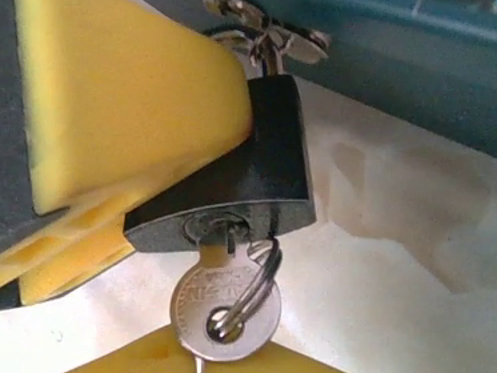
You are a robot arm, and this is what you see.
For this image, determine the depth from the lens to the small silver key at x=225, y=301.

The depth is 7.9 cm.

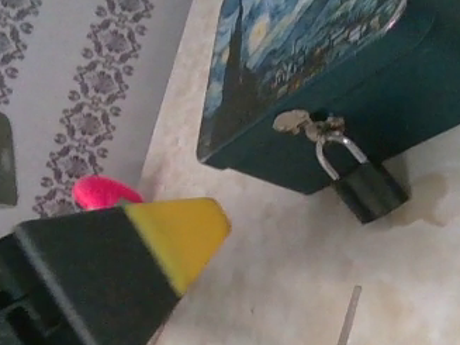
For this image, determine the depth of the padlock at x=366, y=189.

The depth is 27.4 cm.

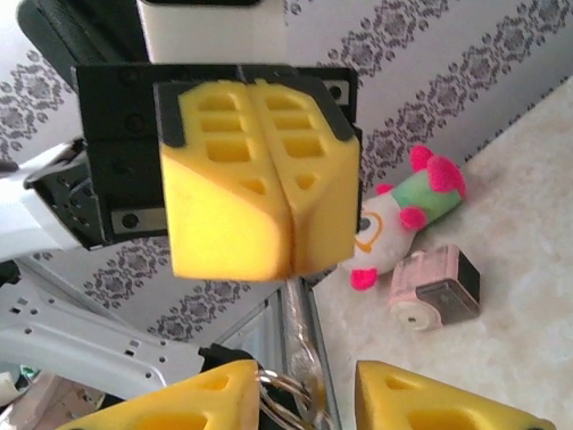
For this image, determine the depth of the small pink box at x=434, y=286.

The depth is 42.8 cm.

